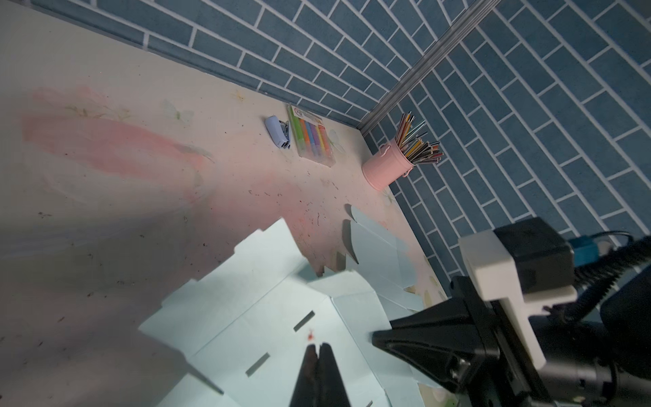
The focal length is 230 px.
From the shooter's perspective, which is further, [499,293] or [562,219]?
[562,219]

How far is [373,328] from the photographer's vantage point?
0.201 metres

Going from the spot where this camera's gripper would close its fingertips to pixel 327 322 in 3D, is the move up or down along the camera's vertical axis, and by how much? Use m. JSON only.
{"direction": "down", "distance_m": 0.029}

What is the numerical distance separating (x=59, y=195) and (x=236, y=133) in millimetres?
248

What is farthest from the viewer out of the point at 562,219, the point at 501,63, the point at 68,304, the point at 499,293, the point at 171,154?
the point at 501,63

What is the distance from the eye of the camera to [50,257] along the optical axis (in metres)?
0.196

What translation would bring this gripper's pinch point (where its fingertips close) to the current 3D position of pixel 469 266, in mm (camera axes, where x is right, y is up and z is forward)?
(98, 25, 51)

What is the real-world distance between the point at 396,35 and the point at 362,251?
51.7cm

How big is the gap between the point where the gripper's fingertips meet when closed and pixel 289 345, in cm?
9.1

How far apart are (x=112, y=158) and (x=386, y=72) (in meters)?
0.690

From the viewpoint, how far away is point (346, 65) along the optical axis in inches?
23.27

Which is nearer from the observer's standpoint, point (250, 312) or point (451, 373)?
point (250, 312)

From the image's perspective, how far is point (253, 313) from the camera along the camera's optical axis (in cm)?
15.2

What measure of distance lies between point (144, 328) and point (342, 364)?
164 millimetres

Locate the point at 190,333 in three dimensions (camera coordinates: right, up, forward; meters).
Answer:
(-0.070, -0.057, 0.126)

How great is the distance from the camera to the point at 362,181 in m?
0.633

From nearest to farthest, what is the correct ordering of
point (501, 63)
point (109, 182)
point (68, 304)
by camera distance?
1. point (68, 304)
2. point (109, 182)
3. point (501, 63)

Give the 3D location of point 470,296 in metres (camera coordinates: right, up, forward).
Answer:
(0.132, -0.059, 0.195)

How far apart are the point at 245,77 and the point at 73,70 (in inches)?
11.62

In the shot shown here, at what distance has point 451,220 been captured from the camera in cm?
68.3

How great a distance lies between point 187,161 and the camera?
322 millimetres

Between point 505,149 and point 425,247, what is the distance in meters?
0.325

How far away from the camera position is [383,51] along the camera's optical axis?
600 millimetres

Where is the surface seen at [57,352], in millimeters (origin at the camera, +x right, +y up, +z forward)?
(-201, -93, 175)

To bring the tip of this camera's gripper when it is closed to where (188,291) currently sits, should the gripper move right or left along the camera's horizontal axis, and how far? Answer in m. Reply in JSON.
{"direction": "left", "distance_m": 0.067}

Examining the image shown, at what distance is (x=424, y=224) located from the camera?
740 mm
